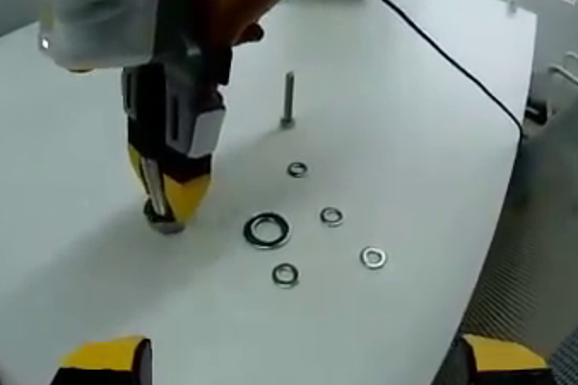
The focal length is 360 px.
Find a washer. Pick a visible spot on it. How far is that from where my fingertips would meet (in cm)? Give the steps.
Where the fingertips would meet: pixel (305, 355), depth ≈ 11.6 cm
Washer: pixel (260, 219), depth ≈ 28.0 cm
Ahead = object depth − fingertip depth = 28.0 − 11.6 = 16.4 cm
Right of the fingertips ≈ -3.0 cm
Down from the fingertips ≈ -3.2 cm
Distance = √(ahead² + right² + down²) = √(16.4² + (-3.0)² + (-3.2)²) = 17.0 cm
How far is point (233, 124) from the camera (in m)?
0.380
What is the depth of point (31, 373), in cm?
16.2
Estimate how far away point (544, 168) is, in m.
0.329
